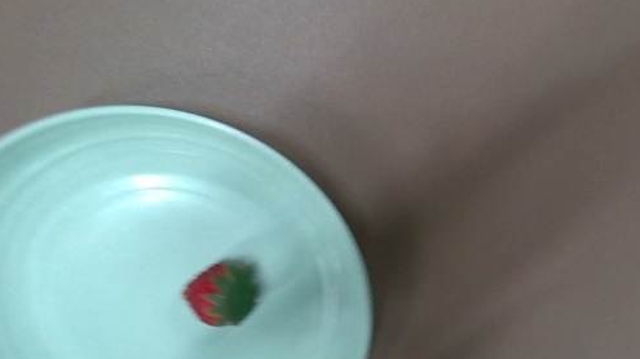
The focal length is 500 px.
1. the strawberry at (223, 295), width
3.7 cm
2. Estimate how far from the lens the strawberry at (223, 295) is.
22.6 cm
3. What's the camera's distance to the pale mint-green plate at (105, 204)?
23.1 cm
